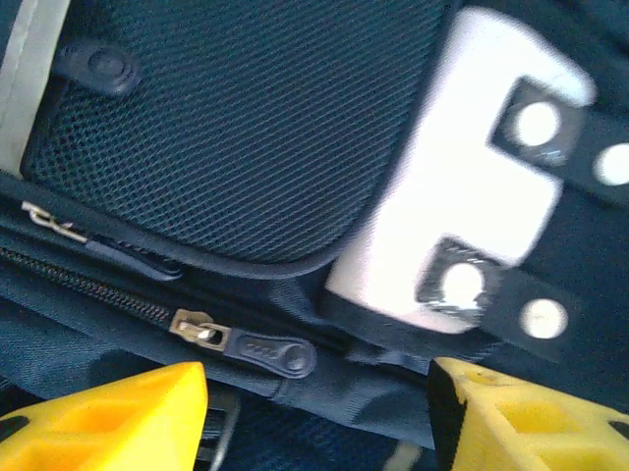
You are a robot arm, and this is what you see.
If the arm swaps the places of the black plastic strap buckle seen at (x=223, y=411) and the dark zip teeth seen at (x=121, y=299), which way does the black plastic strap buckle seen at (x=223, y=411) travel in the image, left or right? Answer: left
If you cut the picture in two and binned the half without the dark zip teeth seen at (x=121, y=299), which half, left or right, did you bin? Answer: right
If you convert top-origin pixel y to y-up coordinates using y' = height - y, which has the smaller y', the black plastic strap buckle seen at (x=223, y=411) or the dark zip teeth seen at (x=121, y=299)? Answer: the black plastic strap buckle
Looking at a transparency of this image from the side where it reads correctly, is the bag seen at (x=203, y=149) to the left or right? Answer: left
